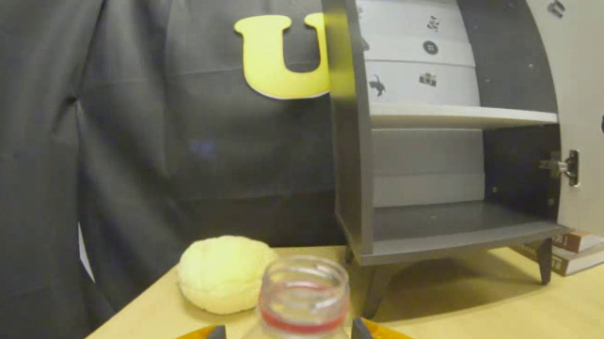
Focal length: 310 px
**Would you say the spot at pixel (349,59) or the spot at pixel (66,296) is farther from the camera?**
the spot at pixel (66,296)

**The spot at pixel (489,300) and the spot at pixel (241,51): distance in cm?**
~91 centimeters

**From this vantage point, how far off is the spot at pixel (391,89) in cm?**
~66 centimeters

